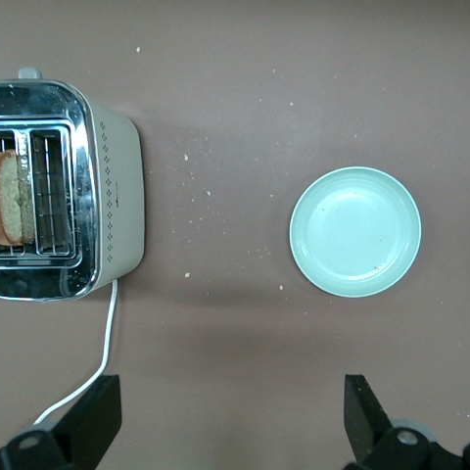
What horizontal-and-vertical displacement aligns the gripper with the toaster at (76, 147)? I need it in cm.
Left by 18.8 centimeters; up by 14.0 centimeters.
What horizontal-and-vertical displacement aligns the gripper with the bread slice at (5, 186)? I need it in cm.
Left by 25.4 centimeters; up by 9.7 centimeters.
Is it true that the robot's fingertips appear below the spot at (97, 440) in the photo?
No.
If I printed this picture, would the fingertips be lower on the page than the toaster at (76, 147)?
Yes.
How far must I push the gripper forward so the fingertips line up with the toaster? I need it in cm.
26.0 centimeters.
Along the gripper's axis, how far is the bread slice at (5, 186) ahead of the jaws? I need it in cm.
23.8 centimeters.
